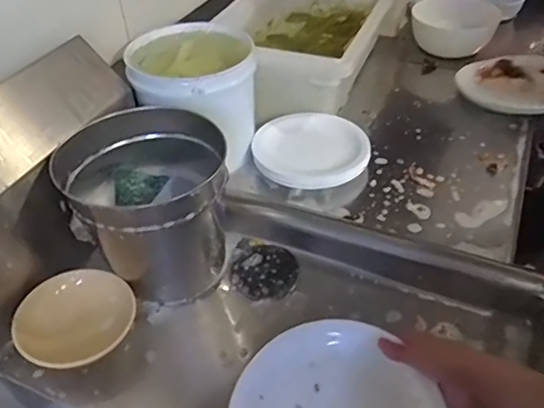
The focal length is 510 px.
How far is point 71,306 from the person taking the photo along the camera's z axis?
64.0cm

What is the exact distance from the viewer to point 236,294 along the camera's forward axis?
27.95 inches

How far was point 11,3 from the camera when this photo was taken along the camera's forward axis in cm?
77.3

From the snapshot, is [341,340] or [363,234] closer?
[341,340]

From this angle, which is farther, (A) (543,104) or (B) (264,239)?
(A) (543,104)

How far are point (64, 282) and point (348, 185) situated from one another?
426mm

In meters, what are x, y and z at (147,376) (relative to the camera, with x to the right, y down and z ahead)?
(-0.159, 0.222, 0.650)

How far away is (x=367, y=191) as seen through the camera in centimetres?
79.5

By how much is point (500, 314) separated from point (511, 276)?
0.05 metres

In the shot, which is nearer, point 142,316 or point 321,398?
point 321,398

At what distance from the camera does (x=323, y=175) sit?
80.6cm

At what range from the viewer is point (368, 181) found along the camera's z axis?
80.3 cm

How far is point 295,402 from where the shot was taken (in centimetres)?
55.4

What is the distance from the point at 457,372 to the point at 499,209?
33.1cm

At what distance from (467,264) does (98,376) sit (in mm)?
495

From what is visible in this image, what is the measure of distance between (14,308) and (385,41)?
35.69 inches

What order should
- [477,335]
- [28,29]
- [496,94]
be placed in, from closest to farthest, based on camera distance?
[477,335] < [28,29] < [496,94]

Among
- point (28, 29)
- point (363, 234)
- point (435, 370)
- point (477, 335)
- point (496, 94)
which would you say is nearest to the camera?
point (435, 370)

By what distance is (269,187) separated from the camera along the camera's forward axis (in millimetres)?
820

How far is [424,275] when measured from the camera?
688mm

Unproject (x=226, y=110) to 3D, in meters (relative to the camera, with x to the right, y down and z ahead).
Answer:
(-0.068, -0.139, 0.772)

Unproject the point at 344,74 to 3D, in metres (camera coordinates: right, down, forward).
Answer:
(0.116, -0.207, 0.833)

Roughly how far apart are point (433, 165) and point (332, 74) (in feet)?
0.77
